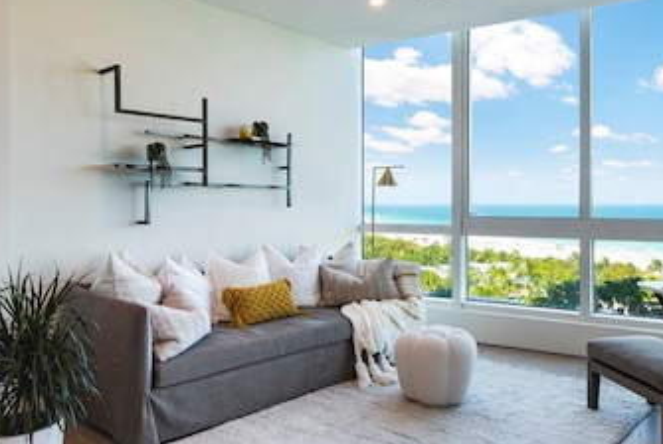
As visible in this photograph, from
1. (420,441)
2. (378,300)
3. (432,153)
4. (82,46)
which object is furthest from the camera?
(432,153)

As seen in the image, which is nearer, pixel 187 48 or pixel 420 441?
pixel 420 441

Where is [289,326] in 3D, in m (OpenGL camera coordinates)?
(-0.27, -0.67, -3.75)

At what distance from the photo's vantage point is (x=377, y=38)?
17.5 feet

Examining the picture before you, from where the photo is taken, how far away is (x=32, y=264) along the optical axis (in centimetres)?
345

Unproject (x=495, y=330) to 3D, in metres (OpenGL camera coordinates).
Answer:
(1.44, -0.94, -5.05)

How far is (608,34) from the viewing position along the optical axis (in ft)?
15.3

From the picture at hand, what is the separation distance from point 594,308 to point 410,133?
234cm

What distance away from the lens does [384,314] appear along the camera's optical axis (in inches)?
167

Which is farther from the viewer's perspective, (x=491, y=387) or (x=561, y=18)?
(x=561, y=18)

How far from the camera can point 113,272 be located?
3.44 metres

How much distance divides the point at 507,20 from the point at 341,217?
2.33 meters

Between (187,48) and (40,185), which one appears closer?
(40,185)

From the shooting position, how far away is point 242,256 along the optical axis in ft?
15.3

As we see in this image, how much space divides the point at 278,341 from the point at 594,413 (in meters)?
1.90

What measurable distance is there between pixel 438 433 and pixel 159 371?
4.90 ft

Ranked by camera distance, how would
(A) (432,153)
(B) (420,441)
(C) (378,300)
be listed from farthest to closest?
(A) (432,153)
(C) (378,300)
(B) (420,441)

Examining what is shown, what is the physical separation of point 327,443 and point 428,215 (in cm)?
307

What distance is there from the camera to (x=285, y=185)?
504 cm

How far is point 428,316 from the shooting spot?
5.38m

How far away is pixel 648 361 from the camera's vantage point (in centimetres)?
296

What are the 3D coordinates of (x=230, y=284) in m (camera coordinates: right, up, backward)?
(-0.71, -0.43, -4.04)

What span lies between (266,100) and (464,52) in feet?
6.42
